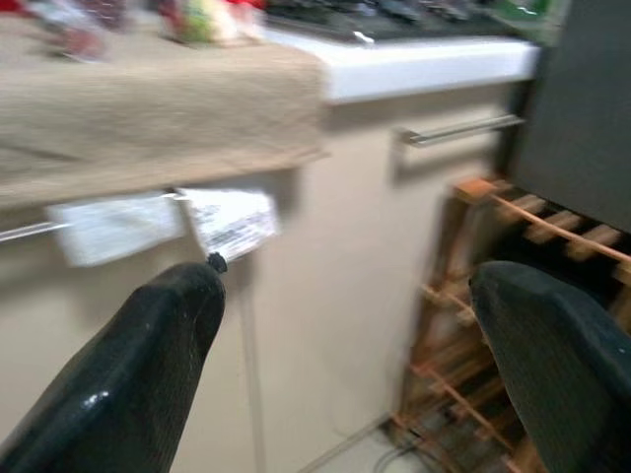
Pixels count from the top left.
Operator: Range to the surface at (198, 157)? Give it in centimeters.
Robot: Maybe 27.4 cm.
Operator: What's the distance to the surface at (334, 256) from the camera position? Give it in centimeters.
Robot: Approximately 45.9 cm.
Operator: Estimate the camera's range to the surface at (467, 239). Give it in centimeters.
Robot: 58.4 cm, roughly.
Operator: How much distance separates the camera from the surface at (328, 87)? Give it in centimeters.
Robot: Maybe 32.4 cm.
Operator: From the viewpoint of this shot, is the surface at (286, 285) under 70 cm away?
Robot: yes
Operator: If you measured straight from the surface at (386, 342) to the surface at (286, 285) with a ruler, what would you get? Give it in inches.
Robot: Estimated: 11.7 in.
